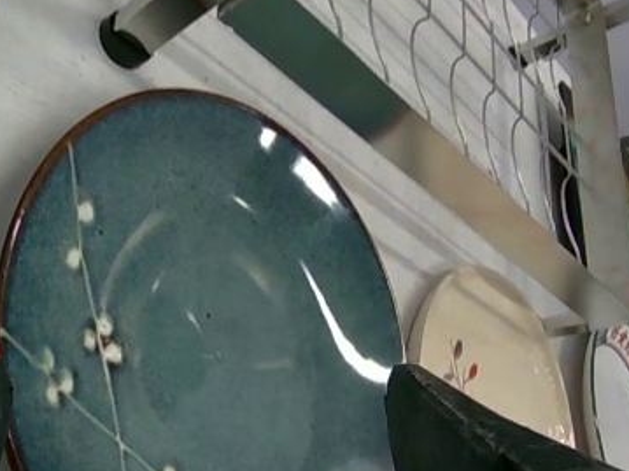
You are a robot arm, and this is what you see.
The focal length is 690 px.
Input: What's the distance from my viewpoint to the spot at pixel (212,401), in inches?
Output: 10.4 inches.
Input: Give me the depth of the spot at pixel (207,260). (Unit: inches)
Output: 11.0 inches.
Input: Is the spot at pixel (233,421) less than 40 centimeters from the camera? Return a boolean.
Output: True
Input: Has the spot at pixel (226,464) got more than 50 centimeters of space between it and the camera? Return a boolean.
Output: False
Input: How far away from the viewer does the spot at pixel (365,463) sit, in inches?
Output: 12.2 inches.
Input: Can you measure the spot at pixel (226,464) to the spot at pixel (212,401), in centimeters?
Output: 2.5 centimeters.
